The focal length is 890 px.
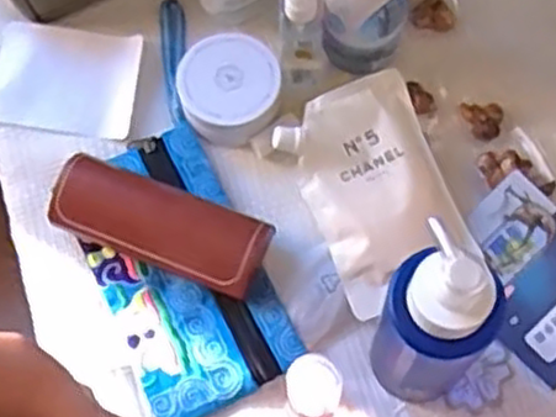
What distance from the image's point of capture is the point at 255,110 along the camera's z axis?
0.664 metres

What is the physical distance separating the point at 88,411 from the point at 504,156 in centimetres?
35.8

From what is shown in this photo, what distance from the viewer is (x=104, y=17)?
750mm

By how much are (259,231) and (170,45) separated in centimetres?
18.7

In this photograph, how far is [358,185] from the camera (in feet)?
2.129

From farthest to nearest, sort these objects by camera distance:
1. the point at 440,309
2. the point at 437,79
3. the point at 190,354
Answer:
1. the point at 437,79
2. the point at 190,354
3. the point at 440,309

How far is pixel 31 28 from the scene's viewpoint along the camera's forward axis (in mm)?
726

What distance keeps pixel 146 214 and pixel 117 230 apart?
0.024 m

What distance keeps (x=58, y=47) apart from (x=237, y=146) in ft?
0.550

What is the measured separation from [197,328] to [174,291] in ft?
0.112

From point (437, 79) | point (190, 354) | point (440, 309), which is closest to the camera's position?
point (440, 309)

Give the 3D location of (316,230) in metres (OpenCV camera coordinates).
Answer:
(0.028, 0.016, 0.652)

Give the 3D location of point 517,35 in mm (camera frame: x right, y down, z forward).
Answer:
(196, -142, 736)

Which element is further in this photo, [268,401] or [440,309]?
[268,401]

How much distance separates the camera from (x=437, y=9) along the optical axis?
720mm

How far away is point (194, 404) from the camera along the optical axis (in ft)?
2.027

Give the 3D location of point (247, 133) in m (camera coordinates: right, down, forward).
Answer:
(-0.023, -0.056, 0.674)

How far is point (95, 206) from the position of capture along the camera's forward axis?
0.640 metres

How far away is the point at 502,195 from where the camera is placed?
659 millimetres

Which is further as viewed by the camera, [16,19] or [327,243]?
[16,19]

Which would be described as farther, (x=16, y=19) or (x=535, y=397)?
(x=16, y=19)

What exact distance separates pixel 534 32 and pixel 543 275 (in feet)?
0.704

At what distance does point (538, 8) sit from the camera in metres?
0.744
